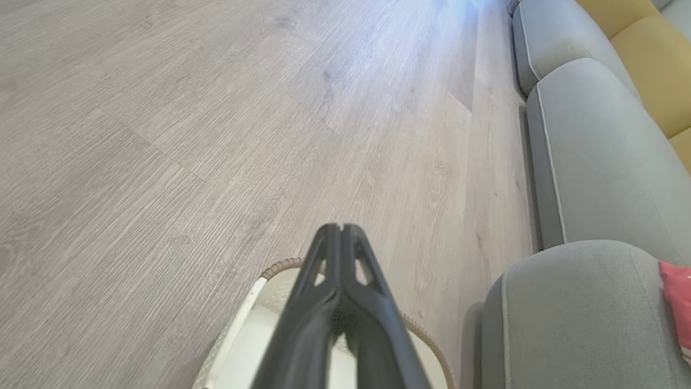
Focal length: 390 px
- Is it the spot at (x=5, y=29) or the spot at (x=528, y=106) that's farther from the camera?
- the spot at (x=528, y=106)
- Camera-to-spot at (x=182, y=230) range? A rough figure will do.
- 0.5 m
- Is the spot at (x=635, y=45) or the spot at (x=507, y=157) the nearer one?
- the spot at (x=507, y=157)
- Please tell me the depth of the spot at (x=561, y=85) as seen from the camera. A rough figure will do.
- 1.5 m
- i need the depth for the spot at (x=566, y=143)
A rough figure will do.
- 1.3 m
- Work out how far the spot at (x=528, y=106) is from the spot at (x=182, y=230). A rough figure will do.
- 1.6 m
